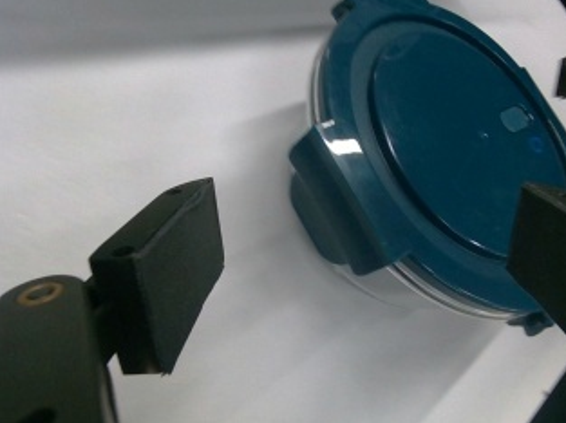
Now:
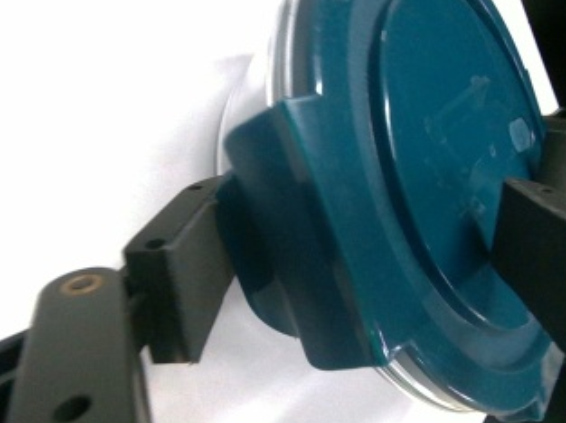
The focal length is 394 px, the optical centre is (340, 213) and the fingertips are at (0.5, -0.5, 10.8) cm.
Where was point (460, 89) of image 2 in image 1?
[446, 98]
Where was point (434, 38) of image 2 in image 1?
[425, 68]
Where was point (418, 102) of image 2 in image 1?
[407, 113]
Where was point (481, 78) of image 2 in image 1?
[469, 86]
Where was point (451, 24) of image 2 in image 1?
[439, 54]
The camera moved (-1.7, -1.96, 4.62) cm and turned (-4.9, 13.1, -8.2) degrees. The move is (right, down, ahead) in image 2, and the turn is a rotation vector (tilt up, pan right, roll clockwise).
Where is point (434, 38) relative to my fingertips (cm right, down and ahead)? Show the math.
In image 1: (425, 68)
Lens distortion: small
With the camera's turn undone = (425, 68) rotated by (4.9, -13.1, 8.2) degrees = (357, 41)
Disparity in x = 357 - 434 = -77 px
Pixels from centre = 357 - 340 = 17 px
Depth = (focal length * move right - pixels from centre * move ahead) / disparity = (394 * (-1.7) - 17 * 4.62) / (-77) = (-669.8 - 78.54) / (-77) = -748.34 / (-77) = 9.7 cm
Right of the camera = (x - centre x) * depth / focal length = (434 - 340) * 9.7 / 394 = 2.3 cm
Down from the camera = (y - centre y) * depth / focal length = (38 - 213) * 9.7 / 394 = -4.3 cm
Offset = (right, down, depth) - fingertips = (2.3, -4.3, 9.7) - (0.5, -0.5, 10.8) = (1.8, -3.8, -1.1) cm
Between the fingers? no
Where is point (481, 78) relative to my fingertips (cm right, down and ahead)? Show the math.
In image 1: (469, 86)
Lens distortion: small
With the camera's turn undone = (469, 86) rotated by (4.9, -13.1, 8.2) degrees = (396, 69)
Disparity in x = 396 - 481 = -85 px
Pixels from centre = 396 - 340 = 56 px
Depth = (focal length * move right - pixels from centre * move ahead) / disparity = (394 * (-1.7) - 56 * 4.62) / (-85) = (-669.8 - 258.72) / (-85) = -928.52 / (-85) = 10.9 cm
Right of the camera = (x - centre x) * depth / focal length = (481 - 340) * 10.9 / 394 = 3.9 cm
Down from the camera = (y - centre y) * depth / focal length = (78 - 213) * 10.9 / 394 = -3.7 cm
Offset = (right, down, depth) - fingertips = (3.9, -3.7, 10.9) - (0.5, -0.5, 10.8) = (3.4, -3.2, 0.1) cm
Between the fingers? no
